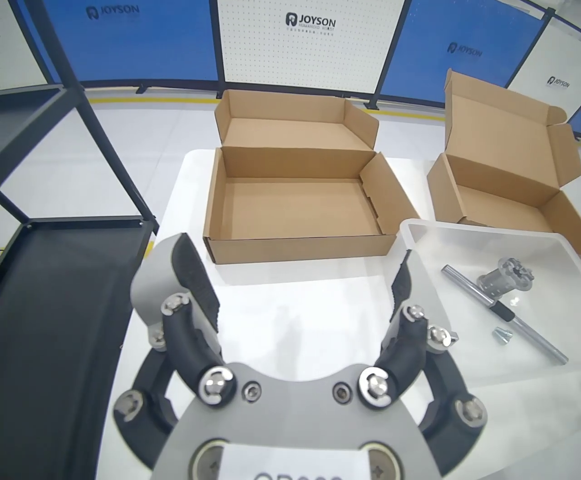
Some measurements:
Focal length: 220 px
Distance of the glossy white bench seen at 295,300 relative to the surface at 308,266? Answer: 60 mm
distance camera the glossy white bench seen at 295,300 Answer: 312 mm
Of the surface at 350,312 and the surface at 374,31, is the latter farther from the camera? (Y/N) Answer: Y
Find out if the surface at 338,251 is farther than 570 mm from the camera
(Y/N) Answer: N
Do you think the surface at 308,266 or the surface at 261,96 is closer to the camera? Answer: the surface at 308,266
